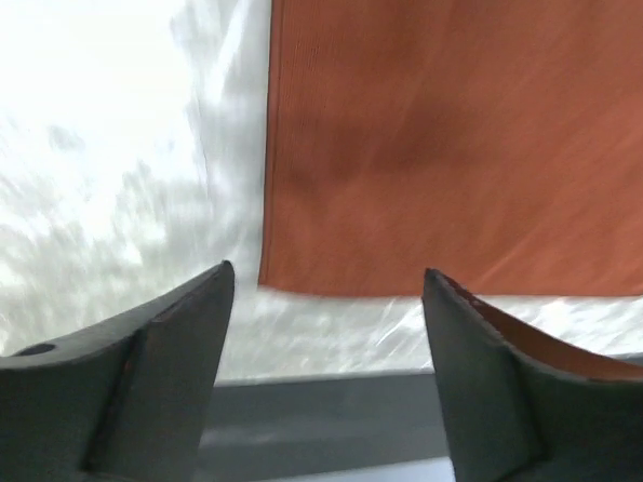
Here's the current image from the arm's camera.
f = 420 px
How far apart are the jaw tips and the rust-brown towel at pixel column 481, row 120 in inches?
4
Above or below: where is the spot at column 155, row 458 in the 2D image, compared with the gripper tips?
below
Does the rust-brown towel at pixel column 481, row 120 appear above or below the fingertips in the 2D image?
above
